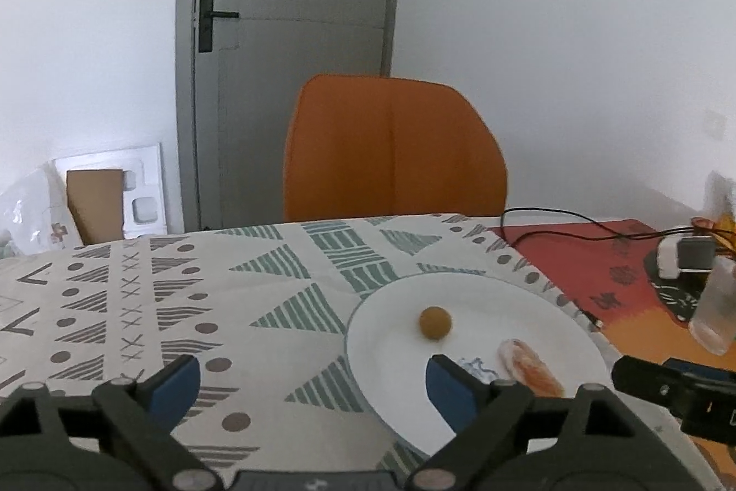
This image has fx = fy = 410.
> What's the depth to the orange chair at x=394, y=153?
It's about 78.2 cm away.
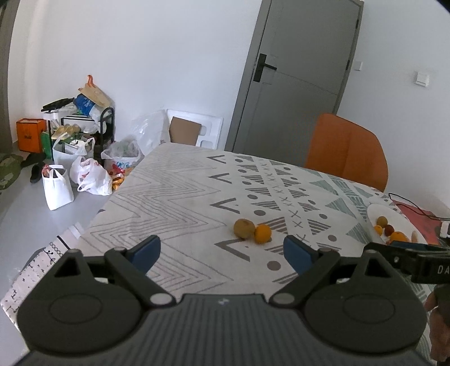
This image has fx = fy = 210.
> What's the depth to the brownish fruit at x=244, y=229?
It's about 26.7 cm away.
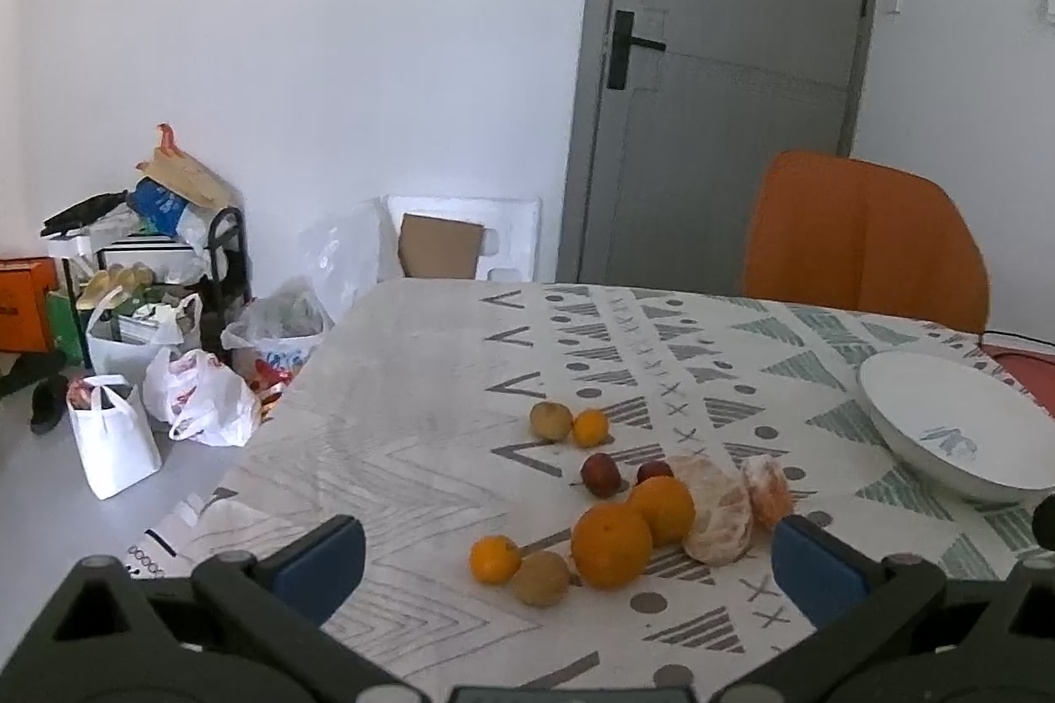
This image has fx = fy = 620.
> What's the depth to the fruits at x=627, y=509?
It's about 31.0 cm away.
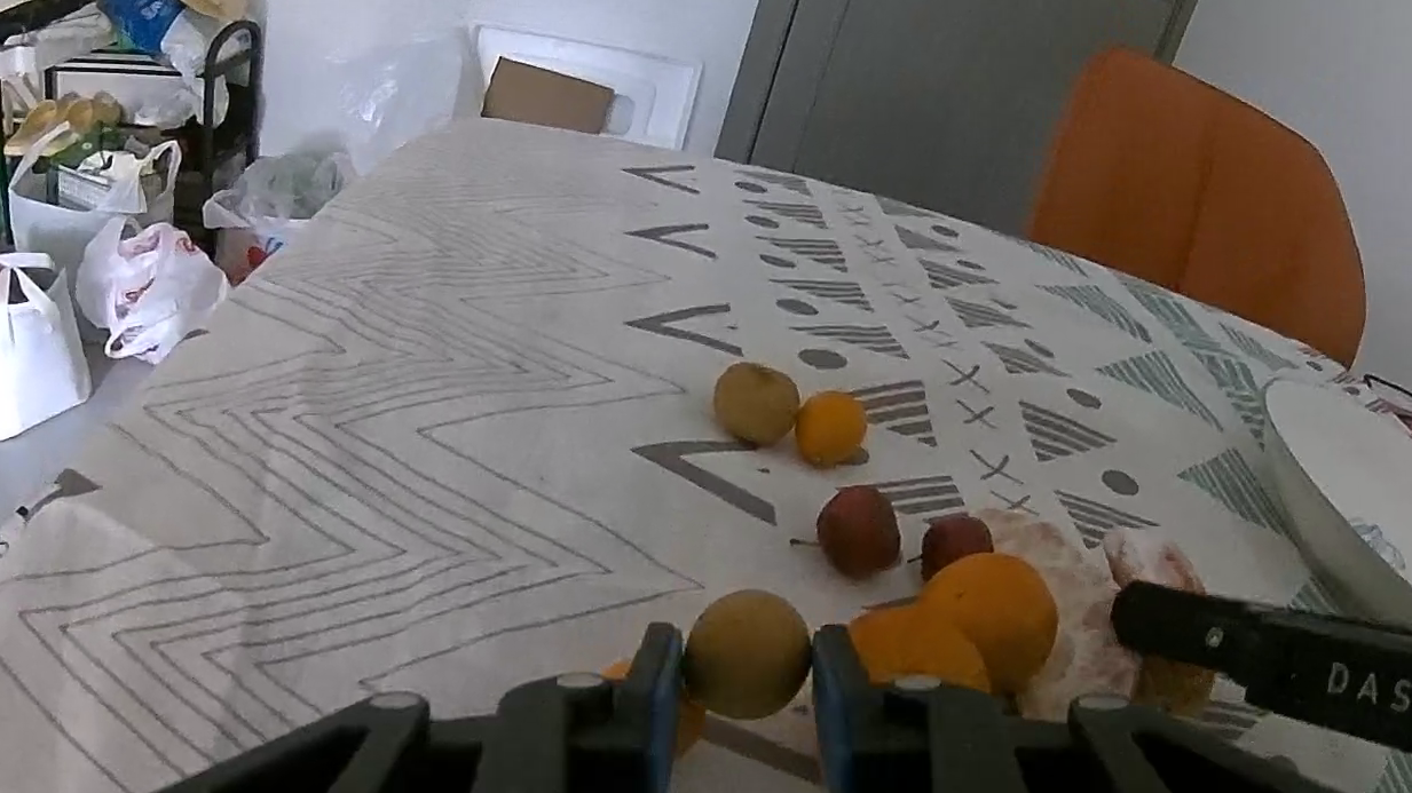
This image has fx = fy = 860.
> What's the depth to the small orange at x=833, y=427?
It's about 27.9 cm away.
